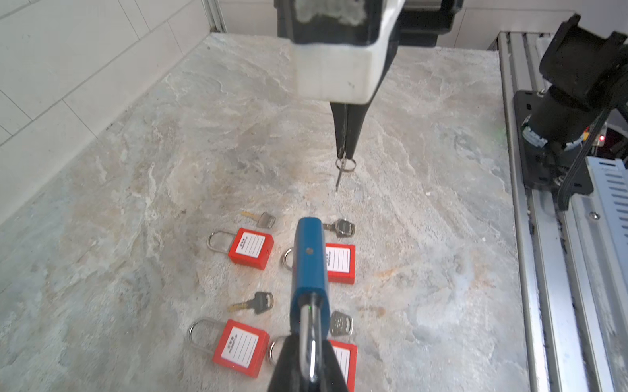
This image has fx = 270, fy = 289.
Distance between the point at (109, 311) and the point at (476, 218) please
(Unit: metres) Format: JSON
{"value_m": 0.471}

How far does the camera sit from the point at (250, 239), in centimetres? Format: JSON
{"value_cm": 33.2}

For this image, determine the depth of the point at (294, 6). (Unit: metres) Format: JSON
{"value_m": 0.080}

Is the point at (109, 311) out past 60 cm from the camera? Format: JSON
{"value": false}

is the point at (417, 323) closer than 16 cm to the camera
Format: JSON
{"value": false}

